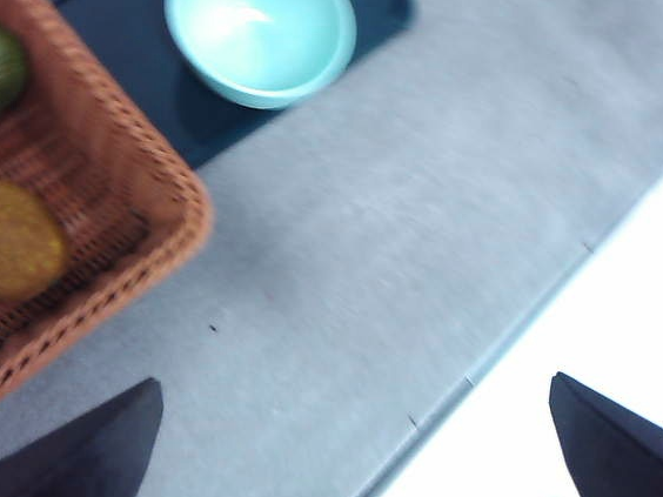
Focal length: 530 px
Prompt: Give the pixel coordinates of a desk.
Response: (443, 213)

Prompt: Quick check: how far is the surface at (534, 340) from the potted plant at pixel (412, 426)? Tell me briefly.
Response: This image doesn't seem to have a potted plant in it.

